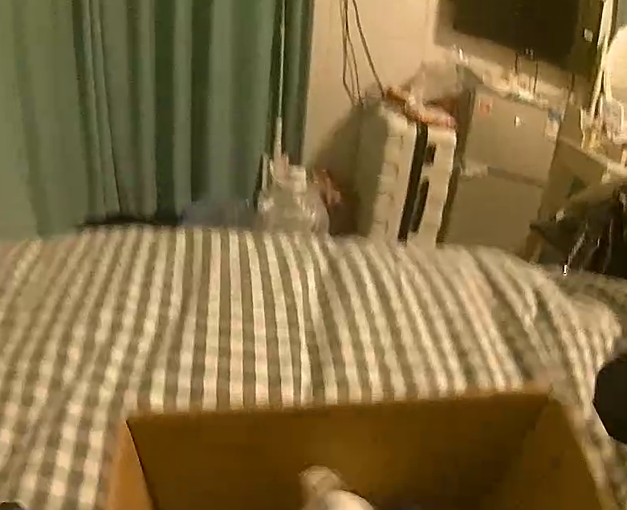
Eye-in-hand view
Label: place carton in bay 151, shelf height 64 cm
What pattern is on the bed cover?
Checked
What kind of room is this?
Bedroom
Give the 3D distance separating the checked bedspread near [228, 325] and pixel [139, 12]. A rough figure will do.
roughly 183 centimetres
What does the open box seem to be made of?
Brown cardboard
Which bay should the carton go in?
Bay 151
